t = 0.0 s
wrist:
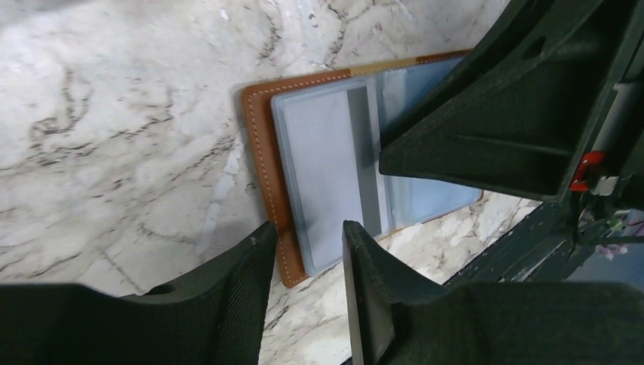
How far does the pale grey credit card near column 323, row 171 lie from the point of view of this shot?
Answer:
0.164 m.
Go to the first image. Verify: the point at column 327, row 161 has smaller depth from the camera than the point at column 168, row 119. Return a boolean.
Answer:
False
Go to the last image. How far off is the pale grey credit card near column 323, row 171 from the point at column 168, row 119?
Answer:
0.072 m.
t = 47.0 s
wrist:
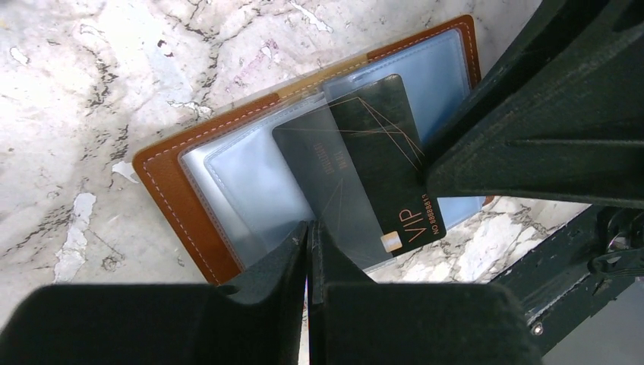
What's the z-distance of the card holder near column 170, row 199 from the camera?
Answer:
0.122 m.
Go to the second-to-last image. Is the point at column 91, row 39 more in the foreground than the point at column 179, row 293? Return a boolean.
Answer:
False
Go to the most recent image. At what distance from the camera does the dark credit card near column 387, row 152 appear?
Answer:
0.137 m.
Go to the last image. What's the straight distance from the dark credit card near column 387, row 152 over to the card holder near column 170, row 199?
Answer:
0.087 m.
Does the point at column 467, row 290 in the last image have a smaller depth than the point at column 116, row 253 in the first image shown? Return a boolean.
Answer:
True
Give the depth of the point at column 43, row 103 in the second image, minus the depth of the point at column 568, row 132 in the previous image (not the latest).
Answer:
-0.028 m.
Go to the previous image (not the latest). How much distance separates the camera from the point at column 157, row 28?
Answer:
0.122 m.
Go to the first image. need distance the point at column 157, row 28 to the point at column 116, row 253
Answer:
0.091 m.
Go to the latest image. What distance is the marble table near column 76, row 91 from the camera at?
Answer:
0.107 m.
